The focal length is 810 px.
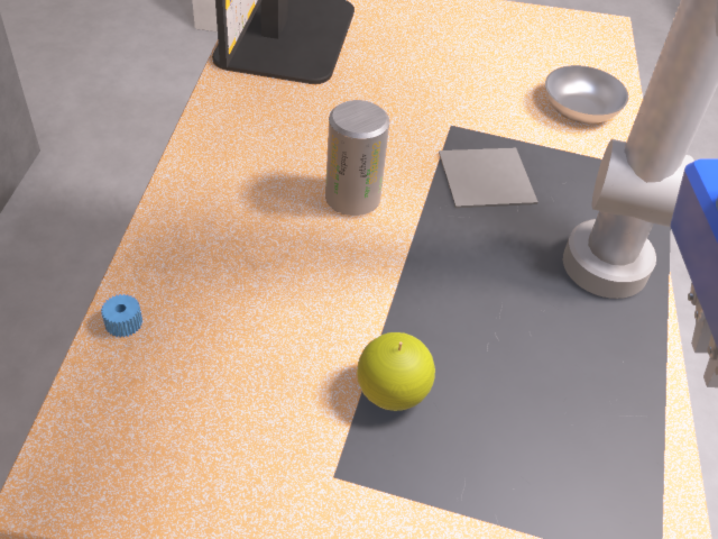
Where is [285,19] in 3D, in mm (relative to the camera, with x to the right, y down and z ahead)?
(-108, -366, 1188)

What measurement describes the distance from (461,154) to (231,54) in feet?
1.03

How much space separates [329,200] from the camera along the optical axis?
94.2 cm

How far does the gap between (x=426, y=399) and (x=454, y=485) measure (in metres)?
0.09

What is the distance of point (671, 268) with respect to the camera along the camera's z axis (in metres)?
2.00

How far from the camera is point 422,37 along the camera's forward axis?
1.21 m

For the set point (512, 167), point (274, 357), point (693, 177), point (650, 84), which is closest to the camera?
point (693, 177)

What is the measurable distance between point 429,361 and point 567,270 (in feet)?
0.80

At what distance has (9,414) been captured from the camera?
5.275 ft

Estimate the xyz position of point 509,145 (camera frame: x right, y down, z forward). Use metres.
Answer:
(0.196, -0.161, 1.051)

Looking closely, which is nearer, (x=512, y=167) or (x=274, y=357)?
(x=274, y=357)

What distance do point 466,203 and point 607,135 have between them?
0.25m

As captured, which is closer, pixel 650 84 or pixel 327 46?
pixel 650 84

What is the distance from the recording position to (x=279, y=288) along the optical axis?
0.86 m

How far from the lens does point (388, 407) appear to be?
742 millimetres

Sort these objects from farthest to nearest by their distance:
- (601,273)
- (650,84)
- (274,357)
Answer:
(601,273)
(274,357)
(650,84)

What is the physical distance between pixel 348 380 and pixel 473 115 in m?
0.47

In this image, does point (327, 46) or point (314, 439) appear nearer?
point (314, 439)

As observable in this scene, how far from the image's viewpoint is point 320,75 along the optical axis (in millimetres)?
1111

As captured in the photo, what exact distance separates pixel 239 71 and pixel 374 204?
32.1 cm

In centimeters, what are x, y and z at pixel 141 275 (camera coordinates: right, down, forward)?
(-23.1, 0.7, 86.3)

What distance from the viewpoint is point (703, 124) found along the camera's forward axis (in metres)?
2.41

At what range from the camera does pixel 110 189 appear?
6.748 feet
